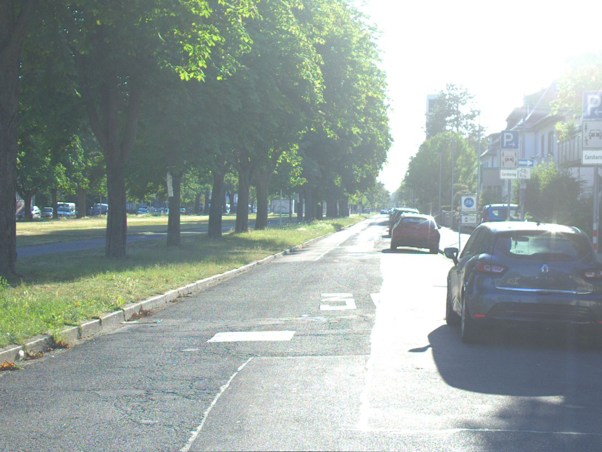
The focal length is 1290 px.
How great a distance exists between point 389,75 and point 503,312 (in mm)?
44437

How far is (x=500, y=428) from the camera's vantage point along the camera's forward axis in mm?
9830

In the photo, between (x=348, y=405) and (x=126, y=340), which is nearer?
(x=348, y=405)

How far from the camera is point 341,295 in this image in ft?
83.9

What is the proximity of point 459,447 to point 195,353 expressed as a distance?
6888 millimetres

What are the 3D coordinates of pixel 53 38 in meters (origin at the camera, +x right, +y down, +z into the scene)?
(-4.26, -3.21, 22.12)

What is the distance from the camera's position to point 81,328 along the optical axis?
16936mm

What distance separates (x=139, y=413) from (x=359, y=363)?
147 inches

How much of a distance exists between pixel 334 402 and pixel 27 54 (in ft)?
45.7

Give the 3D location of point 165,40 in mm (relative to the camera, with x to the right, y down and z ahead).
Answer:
(-2660, -3608, 25218)

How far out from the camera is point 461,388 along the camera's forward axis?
12032 mm

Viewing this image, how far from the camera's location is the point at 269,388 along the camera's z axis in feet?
39.3

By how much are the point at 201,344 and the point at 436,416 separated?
636 cm

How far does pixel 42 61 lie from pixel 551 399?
16374 millimetres

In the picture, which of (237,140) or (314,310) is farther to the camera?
(237,140)

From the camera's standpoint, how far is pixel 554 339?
14.9m

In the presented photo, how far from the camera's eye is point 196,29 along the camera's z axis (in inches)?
1098

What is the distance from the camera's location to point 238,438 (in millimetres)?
9315

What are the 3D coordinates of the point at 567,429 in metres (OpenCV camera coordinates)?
(2.01, 1.53, 9.79)

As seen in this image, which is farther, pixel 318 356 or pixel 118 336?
pixel 118 336

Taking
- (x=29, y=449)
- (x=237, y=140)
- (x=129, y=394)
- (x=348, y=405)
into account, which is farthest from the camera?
(x=237, y=140)

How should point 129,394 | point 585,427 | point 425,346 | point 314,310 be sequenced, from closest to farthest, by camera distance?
point 585,427, point 129,394, point 425,346, point 314,310

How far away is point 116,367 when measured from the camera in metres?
14.0
